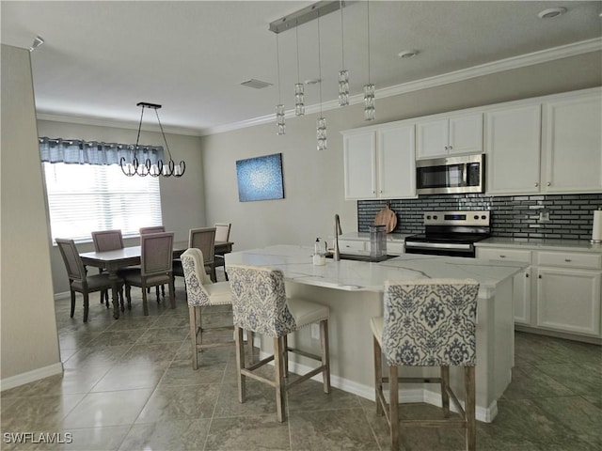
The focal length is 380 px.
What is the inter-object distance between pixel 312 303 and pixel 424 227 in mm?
2430

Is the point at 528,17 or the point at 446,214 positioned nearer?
the point at 528,17

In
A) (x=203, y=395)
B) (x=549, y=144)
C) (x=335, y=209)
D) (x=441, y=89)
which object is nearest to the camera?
(x=203, y=395)

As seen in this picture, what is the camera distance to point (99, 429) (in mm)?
2336

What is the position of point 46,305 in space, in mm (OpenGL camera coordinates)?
(-2089, -660, -3117)

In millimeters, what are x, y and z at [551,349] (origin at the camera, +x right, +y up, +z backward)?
(2137, -1054, -3236)

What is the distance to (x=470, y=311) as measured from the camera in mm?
1774

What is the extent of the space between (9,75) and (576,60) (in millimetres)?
4833

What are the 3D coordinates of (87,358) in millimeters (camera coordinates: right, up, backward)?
(-1923, -1202, -3428)

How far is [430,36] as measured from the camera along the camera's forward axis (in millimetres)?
3199

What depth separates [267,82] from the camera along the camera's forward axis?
4293mm

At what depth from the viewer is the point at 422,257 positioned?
290 centimetres

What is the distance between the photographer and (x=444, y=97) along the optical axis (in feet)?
14.2

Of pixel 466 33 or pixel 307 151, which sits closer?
pixel 466 33

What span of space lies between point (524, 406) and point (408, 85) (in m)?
3.54

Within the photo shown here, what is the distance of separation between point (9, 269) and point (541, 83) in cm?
497

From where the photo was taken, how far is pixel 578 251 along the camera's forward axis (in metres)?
3.19

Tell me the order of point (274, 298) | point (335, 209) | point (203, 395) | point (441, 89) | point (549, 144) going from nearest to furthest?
point (274, 298) → point (203, 395) → point (549, 144) → point (441, 89) → point (335, 209)

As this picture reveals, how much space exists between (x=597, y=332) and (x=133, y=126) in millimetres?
6743

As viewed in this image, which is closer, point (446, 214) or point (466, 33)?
point (466, 33)

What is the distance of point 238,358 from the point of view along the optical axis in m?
2.59

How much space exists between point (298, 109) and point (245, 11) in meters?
0.78

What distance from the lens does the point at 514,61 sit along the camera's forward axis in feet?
12.5
